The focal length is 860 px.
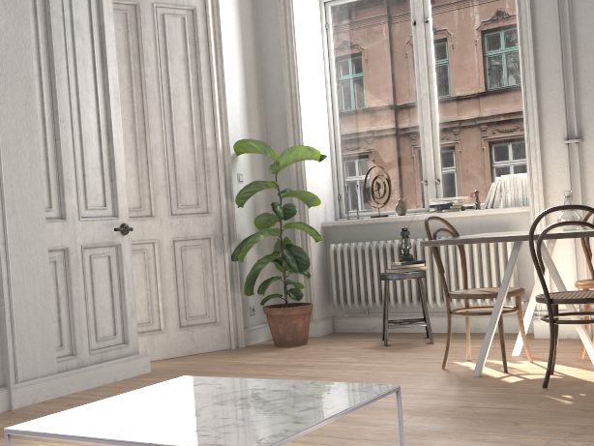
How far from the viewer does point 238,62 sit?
7.04 meters

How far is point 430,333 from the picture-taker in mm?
6279

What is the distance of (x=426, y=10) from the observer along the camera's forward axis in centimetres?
709

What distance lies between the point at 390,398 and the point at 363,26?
3.92 meters

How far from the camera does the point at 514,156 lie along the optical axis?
679 cm

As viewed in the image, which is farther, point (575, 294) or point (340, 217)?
point (340, 217)

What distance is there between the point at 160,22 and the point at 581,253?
347 centimetres

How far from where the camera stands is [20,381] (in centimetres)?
481

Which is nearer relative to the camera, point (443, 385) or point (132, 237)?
point (443, 385)

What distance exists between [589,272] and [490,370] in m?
1.41

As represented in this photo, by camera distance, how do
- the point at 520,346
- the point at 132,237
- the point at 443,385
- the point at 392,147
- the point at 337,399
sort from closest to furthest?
the point at 337,399 < the point at 443,385 < the point at 520,346 < the point at 132,237 < the point at 392,147

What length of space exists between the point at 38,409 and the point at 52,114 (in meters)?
1.81

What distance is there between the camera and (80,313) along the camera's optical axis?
209 inches

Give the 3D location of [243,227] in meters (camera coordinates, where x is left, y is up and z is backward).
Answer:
(0.44, -0.04, -6.93)

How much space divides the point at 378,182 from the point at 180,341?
2.21 m

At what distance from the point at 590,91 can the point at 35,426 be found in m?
4.77

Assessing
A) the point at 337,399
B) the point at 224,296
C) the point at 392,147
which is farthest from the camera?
the point at 392,147

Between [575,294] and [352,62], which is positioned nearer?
[575,294]

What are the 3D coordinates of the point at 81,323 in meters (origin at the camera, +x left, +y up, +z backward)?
(1.35, -0.63, -5.30)

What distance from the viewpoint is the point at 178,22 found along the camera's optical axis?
21.6 feet

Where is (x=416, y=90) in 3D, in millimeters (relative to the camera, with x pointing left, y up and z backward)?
(-972, 1084, -7174)

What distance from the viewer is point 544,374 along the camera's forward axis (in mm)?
4819

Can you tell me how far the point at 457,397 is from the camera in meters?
4.36
